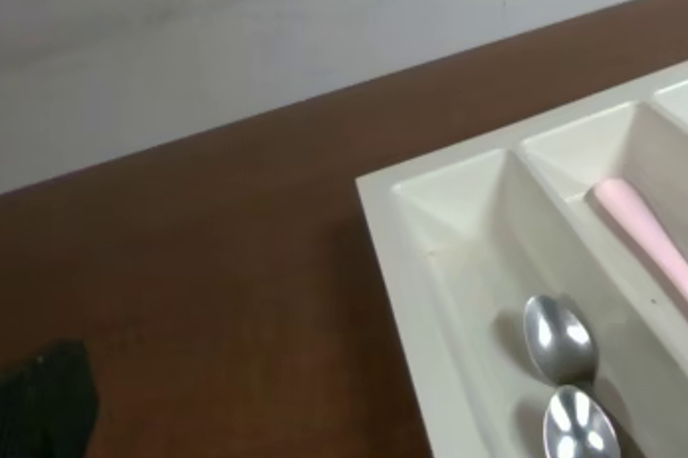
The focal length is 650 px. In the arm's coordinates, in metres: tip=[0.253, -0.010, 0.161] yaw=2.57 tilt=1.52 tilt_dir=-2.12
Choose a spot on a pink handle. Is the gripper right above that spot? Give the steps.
Pink handle: pixel (661, 250)
Going straight down, the gripper lands: below the image
Offset right in the image ~ 0.090 m
Offset up in the image ~ 0.190 m
Image right, in the arm's axes = (cos(yaw), sin(yaw)) = (cos(2.57), sin(2.57)) = (-0.841, 0.541)
Image up, in the arm's axes = (-sin(yaw), cos(yaw)) = (-0.541, -0.841)
Move = offset right * image right + offset up * image up = 0.090 * (-0.841, 0.541) + 0.190 * (-0.541, -0.841) = (-0.178, -0.111) m
New position = tip + move = (0.253, -0.010) + (-0.178, -0.111) = (0.075, -0.121) m
Distance to move = sqrt((-0.178)**2 + (-0.111)**2) = 0.210 m
Lined up (within 0.02 m)? 0.210 >= 0.02, so no
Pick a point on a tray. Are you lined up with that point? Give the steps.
Tray: pixel (431, 213)
Going straight down, the gripper lands: below the image
Offset right in the image ~ -0.022 m
Offset up in the image ~ 0.236 m
Image right, in the arm's axes = (cos(yaw), sin(yaw)) = (cos(2.57), sin(2.57)) = (-0.841, 0.541)
Image up, in the arm's axes = (-sin(yaw), cos(yaw)) = (-0.541, -0.841)
Move = offset right * image right + offset up * image up = -0.022 * (-0.841, 0.541) + 0.236 * (-0.541, -0.841) = (-0.109, -0.210) m
New position = tip + move = (0.253, -0.010) + (-0.109, -0.210) = (0.144, -0.220) m
Distance to move = sqrt((-0.109)**2 + (-0.210)**2) = 0.237 m
Lined up (within 0.02 m)? 0.237 >= 0.02, so no
